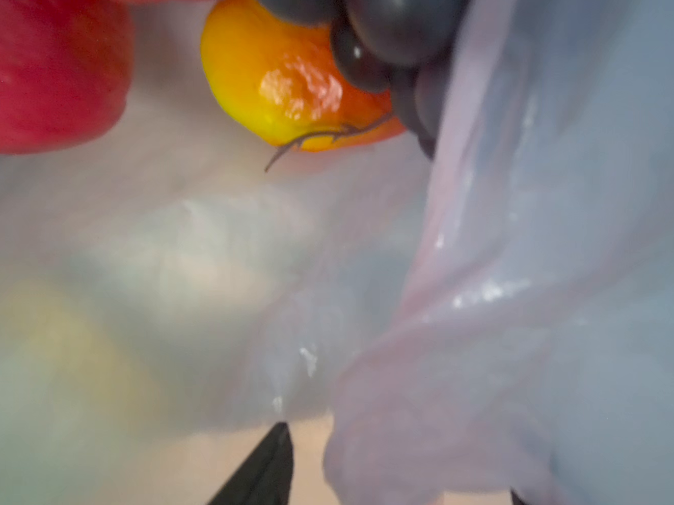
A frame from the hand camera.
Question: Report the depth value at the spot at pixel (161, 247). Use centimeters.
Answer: 16 cm

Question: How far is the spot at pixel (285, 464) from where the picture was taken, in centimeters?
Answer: 9 cm

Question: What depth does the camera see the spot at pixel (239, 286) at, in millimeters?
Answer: 159 mm

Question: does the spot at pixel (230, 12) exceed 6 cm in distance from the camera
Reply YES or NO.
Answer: YES

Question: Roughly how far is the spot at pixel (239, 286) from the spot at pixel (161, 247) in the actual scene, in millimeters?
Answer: 34 mm

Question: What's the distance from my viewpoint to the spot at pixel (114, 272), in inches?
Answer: 6 in

